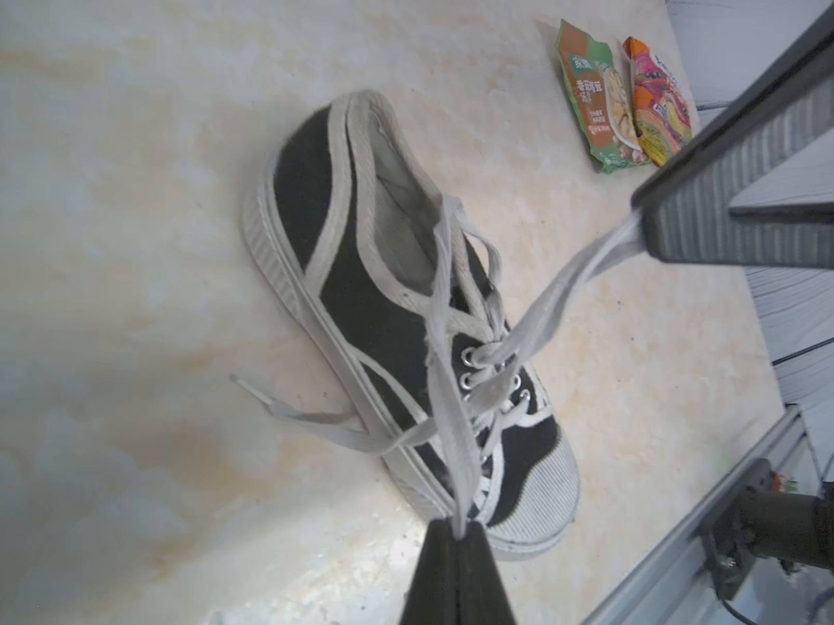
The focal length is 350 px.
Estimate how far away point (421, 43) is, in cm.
26.4
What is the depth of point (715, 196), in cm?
7.1
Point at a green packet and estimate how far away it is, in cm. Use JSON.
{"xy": [594, 85], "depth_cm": 37.2}
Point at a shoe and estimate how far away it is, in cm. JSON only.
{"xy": [344, 211], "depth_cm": 13.5}
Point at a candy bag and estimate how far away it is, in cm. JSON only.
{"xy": [660, 109], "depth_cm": 42.0}
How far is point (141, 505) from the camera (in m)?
0.133
